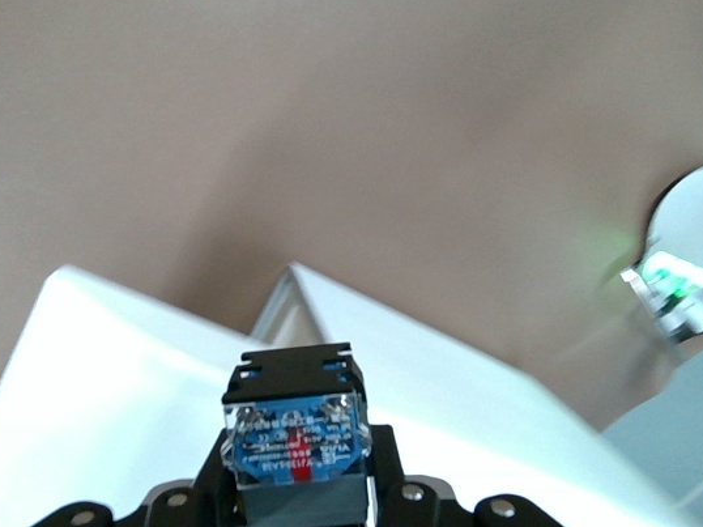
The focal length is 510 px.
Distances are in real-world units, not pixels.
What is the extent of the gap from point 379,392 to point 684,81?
53.5 cm

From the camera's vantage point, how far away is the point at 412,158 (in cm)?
53.0

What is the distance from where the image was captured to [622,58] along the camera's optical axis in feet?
1.810

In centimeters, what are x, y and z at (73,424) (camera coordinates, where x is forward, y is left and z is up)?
(27.9, 15.7, -9.1)

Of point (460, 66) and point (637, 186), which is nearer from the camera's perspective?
point (460, 66)

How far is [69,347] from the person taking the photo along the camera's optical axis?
0.888 feet

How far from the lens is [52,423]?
27.8 cm

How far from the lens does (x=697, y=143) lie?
615 millimetres

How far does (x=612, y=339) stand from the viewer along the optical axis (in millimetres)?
689

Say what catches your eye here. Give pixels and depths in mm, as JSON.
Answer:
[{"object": "blue relay", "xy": [298, 454], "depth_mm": 124}]

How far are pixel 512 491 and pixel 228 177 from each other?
1.183ft

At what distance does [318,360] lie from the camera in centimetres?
14.3

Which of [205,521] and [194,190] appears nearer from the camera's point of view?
[205,521]

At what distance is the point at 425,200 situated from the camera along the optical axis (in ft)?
1.803

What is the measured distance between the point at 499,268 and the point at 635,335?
25.2cm

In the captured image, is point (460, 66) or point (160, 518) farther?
point (460, 66)

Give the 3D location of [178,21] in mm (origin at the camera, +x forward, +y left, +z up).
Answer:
(435, 151, 210)

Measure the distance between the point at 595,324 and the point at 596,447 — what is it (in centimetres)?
22.4
